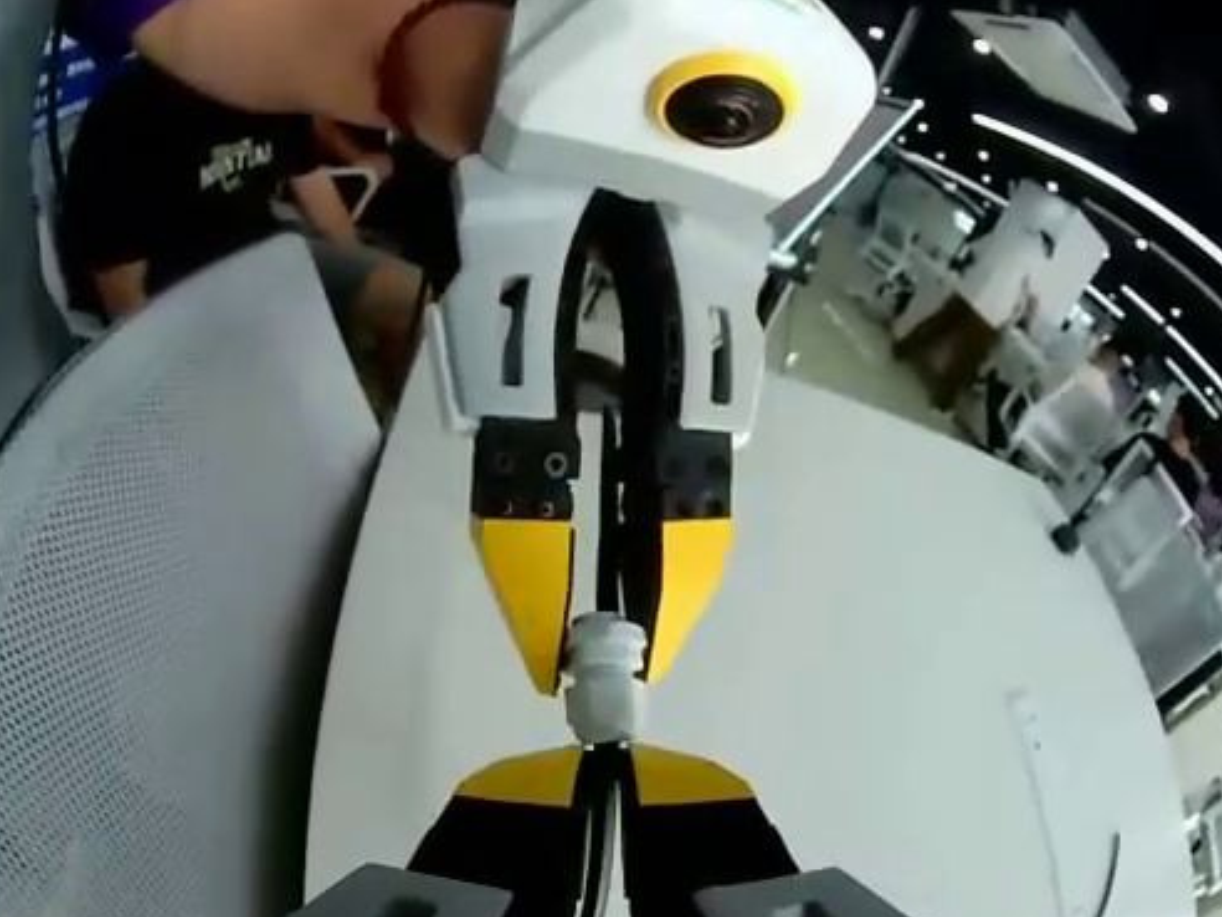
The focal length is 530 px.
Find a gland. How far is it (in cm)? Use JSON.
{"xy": [607, 682], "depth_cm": 11.8}
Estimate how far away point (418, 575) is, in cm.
29.9
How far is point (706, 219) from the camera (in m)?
0.128
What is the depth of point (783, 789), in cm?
26.7
